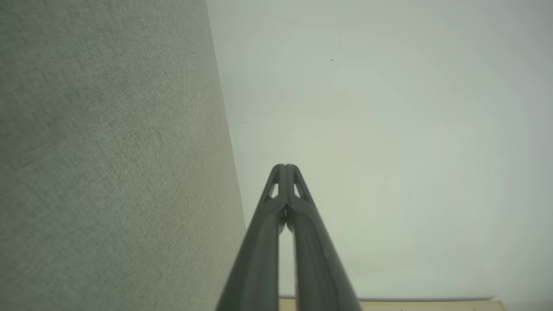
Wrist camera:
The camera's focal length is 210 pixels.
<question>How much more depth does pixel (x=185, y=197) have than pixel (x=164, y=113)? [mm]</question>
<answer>45 millimeters</answer>
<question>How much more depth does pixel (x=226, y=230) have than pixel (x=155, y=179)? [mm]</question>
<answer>232 millimeters</answer>
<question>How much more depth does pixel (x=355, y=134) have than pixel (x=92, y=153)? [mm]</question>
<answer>492 millimeters</answer>
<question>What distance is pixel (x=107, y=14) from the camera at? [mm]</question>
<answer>138 millimeters</answer>
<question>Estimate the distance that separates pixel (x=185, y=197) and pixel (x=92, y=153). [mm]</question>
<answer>127 millimeters</answer>
